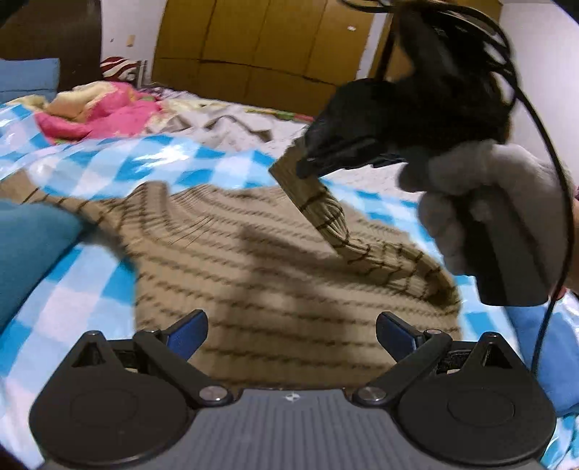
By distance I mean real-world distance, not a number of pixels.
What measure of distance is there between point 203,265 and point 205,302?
4.7cm

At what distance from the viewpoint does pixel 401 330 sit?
11.3cm

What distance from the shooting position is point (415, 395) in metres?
0.06

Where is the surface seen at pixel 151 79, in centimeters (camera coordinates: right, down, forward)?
(-116.8, -142.9, 167.7)

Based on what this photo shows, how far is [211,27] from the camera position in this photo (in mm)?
1492

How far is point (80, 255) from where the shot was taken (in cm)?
22.8

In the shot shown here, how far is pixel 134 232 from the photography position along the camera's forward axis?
0.25 meters

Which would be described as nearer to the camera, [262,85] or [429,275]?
[429,275]

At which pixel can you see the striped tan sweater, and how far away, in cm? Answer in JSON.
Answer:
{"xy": [275, 289], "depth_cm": 26.7}

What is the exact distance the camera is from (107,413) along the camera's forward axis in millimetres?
43

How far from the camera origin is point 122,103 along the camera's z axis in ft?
1.92

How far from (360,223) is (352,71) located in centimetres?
206.5

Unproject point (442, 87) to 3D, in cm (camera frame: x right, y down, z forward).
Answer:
(7.4, -8.1, 10.0)

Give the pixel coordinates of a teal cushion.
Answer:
(32, 249)

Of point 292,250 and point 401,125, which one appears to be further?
point 292,250

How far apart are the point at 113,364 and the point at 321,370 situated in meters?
0.17

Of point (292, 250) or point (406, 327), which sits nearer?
point (406, 327)

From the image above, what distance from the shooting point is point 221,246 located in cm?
29.7

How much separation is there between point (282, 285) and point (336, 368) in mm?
104
